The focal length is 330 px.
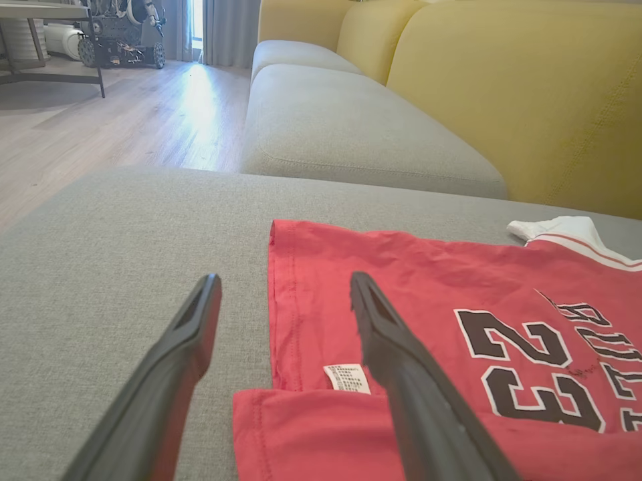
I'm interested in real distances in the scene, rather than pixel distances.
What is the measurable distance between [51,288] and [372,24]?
2.11 metres

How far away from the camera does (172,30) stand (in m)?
3.13

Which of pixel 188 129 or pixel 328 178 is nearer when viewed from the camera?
pixel 328 178

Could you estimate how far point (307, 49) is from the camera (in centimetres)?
213.5

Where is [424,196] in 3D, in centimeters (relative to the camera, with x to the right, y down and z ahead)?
(14.2, -6.2, 47.6)

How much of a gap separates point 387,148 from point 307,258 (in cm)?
48.3

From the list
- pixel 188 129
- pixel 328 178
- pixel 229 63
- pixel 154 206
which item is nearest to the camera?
pixel 154 206

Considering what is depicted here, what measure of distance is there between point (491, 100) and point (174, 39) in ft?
11.20

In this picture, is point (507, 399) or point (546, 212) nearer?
point (507, 399)

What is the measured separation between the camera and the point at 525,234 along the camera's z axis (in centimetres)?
38.7

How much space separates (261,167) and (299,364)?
49.4 centimetres

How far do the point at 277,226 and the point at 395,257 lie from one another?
10.9 centimetres

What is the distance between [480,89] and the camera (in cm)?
92.6

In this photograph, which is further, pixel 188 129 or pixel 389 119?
pixel 188 129

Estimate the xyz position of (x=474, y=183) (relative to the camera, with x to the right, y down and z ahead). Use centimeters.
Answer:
(31.5, -11.8, 71.6)

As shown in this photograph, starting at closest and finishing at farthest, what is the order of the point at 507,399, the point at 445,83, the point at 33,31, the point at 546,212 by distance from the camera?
the point at 507,399, the point at 546,212, the point at 445,83, the point at 33,31

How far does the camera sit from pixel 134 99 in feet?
6.40

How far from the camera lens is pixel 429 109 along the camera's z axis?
1176 mm

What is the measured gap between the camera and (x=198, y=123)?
1760 millimetres

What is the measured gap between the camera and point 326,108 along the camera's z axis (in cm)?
86.4

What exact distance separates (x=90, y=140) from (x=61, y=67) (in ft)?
5.76

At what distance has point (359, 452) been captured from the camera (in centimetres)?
17.0

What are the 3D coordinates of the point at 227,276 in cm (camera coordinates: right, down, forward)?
(-7.8, 3.0, 26.4)
